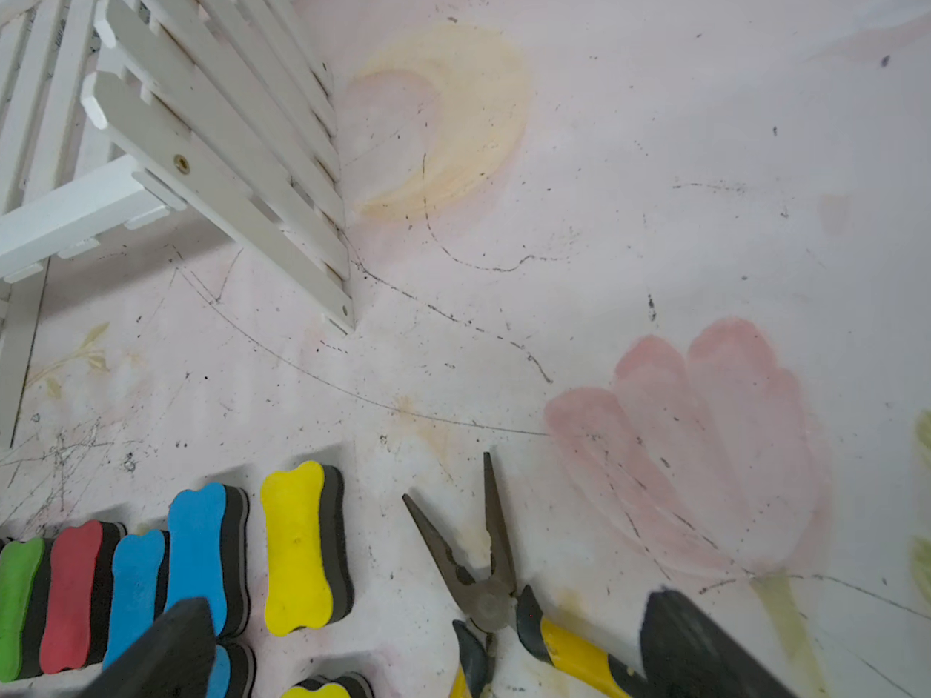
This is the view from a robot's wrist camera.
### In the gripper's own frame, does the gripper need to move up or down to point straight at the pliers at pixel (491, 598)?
down

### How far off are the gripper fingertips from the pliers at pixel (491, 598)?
5.1 inches

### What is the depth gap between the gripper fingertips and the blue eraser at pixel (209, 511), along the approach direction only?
5.3 inches

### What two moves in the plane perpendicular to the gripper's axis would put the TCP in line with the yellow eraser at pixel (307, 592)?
left by 2.1 inches / down by 4.4 inches

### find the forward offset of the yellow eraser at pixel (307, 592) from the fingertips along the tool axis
3.7 inches

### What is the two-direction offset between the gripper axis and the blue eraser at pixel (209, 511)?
left by 4.5 inches / down by 4.3 inches

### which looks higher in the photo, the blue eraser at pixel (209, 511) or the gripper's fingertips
the blue eraser at pixel (209, 511)

